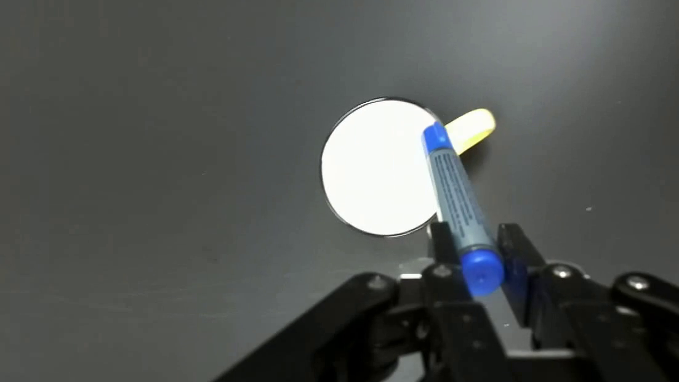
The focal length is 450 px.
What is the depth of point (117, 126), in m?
0.45
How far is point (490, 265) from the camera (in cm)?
15.4
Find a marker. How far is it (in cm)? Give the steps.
Position in the image: (458, 193)
Endpoints: (438, 217), (476, 202)
Size in the image = √((476 - 438)² + (217 - 202)²) = 41 px
Real size ≈ 1.7 cm
Depth = focal length × real size / size in the image = 450 × 1.7 / 41 = 18.7 cm
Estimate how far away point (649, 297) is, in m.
0.12
